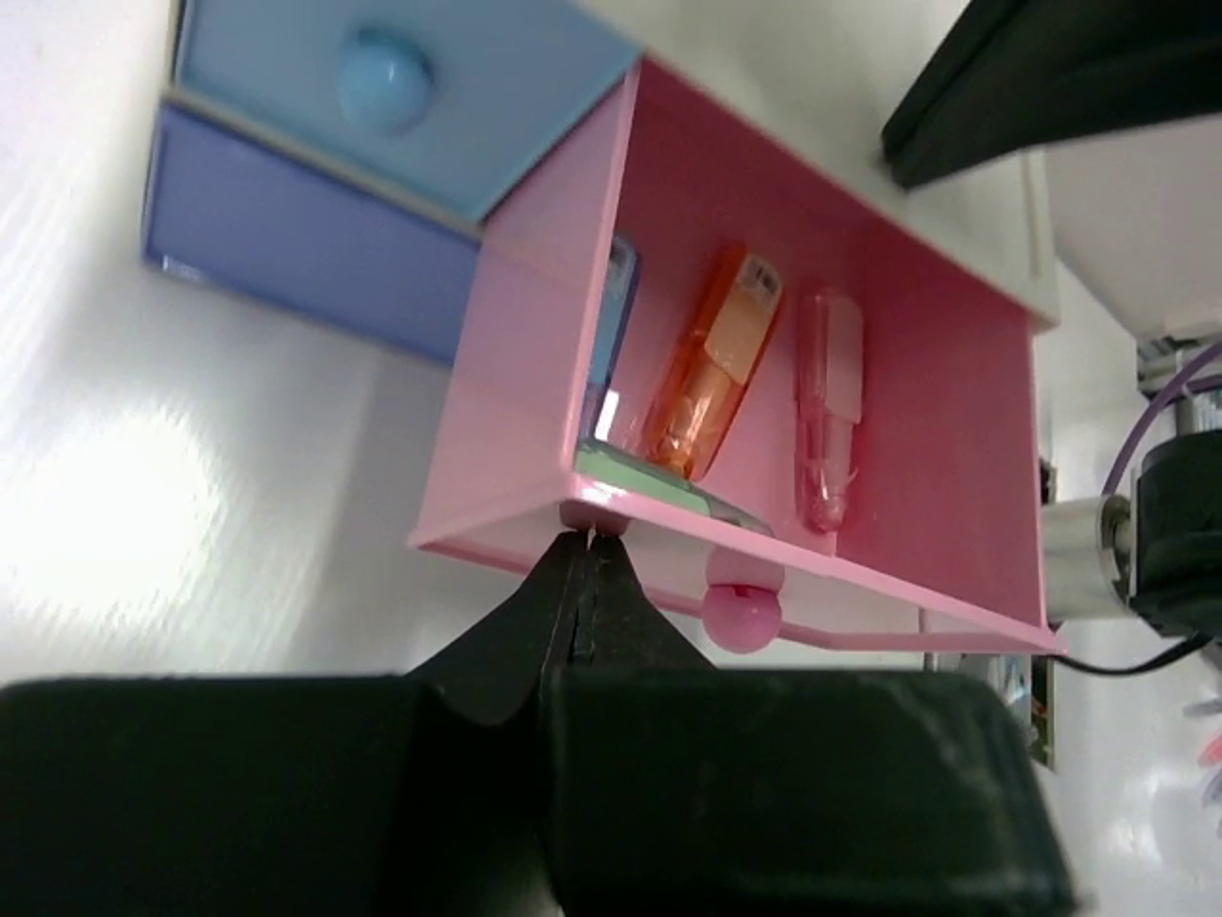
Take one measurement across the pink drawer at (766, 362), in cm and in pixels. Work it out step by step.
Real span ~ 16.1 cm
Edges: (471, 291), (1033, 427)
Span in the image = sqrt((1033 - 471)**2 + (427 - 291)**2) = 578 px
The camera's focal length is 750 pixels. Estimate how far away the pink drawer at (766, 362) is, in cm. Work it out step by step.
Distance = focal length * real span / span in the image = 750 * 16.1 / 578 = 20.9 cm
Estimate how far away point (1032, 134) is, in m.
0.167
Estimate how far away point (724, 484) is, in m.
0.234
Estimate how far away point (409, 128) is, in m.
0.160
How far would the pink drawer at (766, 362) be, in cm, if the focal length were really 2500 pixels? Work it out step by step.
Distance = focal length * real span / span in the image = 2500 * 16.1 / 578 = 69.6 cm
